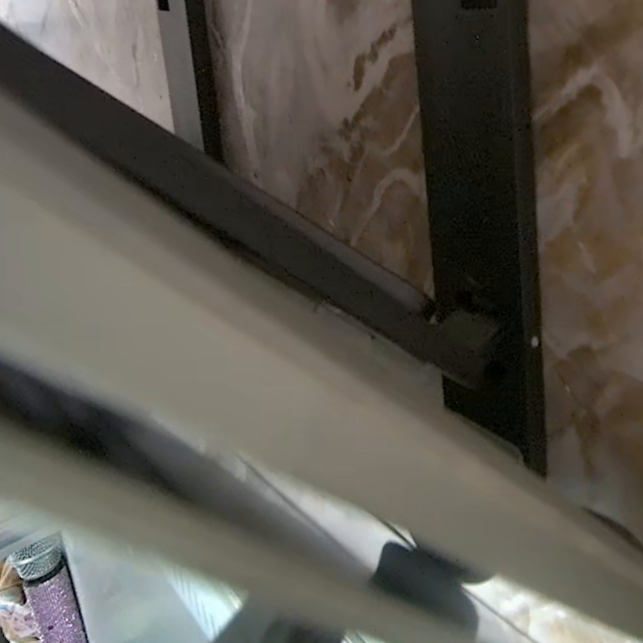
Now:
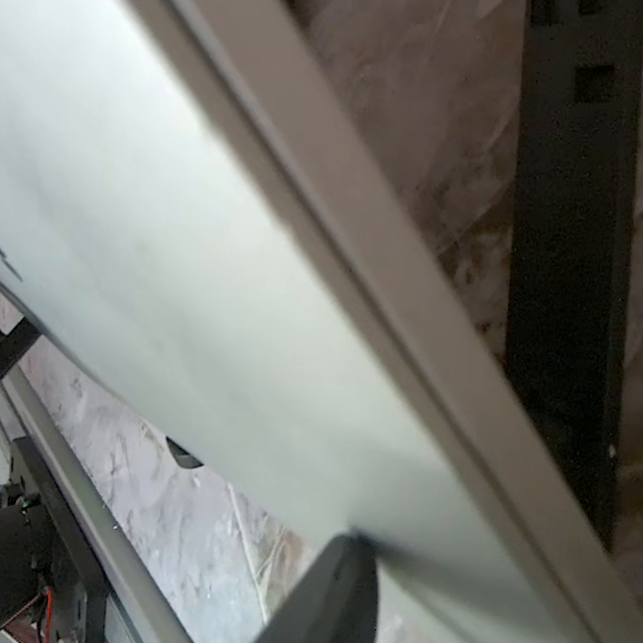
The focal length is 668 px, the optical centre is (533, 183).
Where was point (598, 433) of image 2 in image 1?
[495, 83]
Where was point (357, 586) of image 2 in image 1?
on the gripper
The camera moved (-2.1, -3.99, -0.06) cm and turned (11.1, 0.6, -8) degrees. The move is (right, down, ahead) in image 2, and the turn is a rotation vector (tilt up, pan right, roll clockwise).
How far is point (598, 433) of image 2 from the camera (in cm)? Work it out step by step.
In image 1: (495, 83)
Lens distortion: small, but non-square pixels can throw off triangulation
Estimated depth ≈ 13.2 cm
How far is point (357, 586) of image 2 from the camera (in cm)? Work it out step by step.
In image 1: it moves with the camera, so can't triangulate
Estimated depth ≈ 8.5 cm
